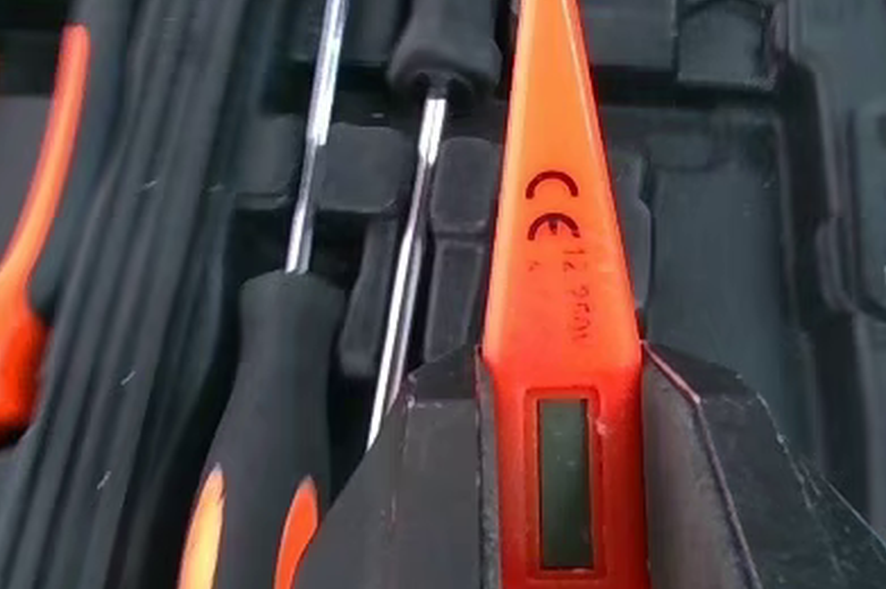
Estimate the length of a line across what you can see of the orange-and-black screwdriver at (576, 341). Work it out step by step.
Actual span: about 1.6 cm
Opposite edges: (483, 344), (637, 340)
Span in the image = sqrt((637 - 483)^2 + (344 - 340)^2) = 154 px
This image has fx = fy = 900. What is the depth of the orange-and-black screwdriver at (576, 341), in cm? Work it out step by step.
Depth = focal length * actual span / span in the image = 900 * 1.6 / 154 = 9.4 cm
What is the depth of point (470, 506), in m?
0.066
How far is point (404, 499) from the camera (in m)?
0.067
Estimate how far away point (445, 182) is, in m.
0.171
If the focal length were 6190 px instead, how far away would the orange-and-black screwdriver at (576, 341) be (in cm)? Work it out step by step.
Depth = focal length * actual span / span in the image = 6190 * 1.6 / 154 = 64.3 cm
